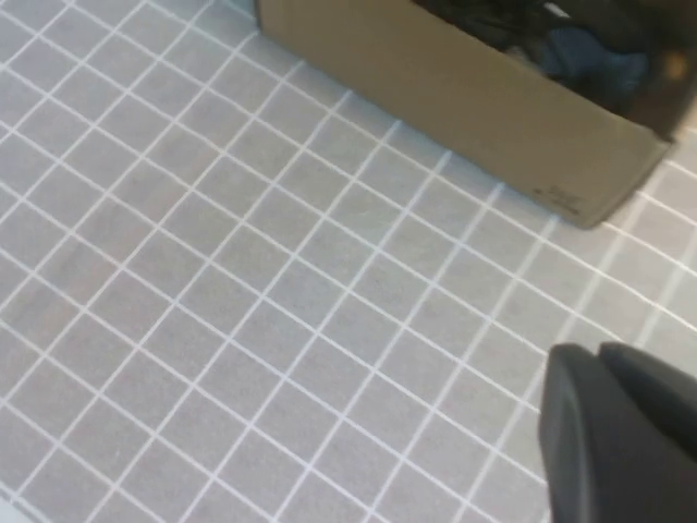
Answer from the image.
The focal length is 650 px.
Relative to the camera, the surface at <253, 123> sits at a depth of 20.4 inches.
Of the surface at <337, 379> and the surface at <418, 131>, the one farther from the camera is the surface at <418, 131>.
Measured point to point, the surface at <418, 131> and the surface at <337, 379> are 8.3 inches apart.
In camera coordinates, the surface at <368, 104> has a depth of 20.9 inches.
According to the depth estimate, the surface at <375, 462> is 16.9 inches from the camera.
